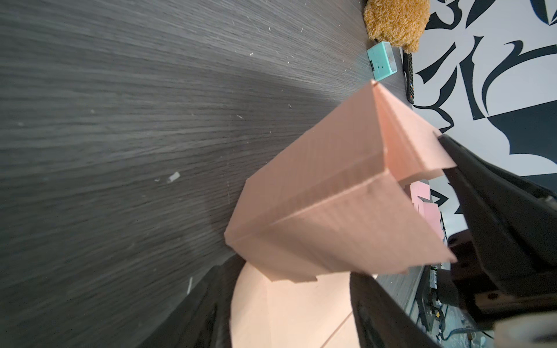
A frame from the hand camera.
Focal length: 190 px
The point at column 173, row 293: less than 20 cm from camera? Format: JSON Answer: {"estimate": true}
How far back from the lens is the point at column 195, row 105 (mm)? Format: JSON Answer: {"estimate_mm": 124}
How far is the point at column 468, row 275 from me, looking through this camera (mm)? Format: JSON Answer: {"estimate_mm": 142}
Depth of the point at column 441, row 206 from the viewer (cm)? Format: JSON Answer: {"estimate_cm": 64.9}
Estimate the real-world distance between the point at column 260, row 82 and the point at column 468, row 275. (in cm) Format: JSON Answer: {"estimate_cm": 21.2}
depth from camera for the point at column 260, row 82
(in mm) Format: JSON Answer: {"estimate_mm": 168}
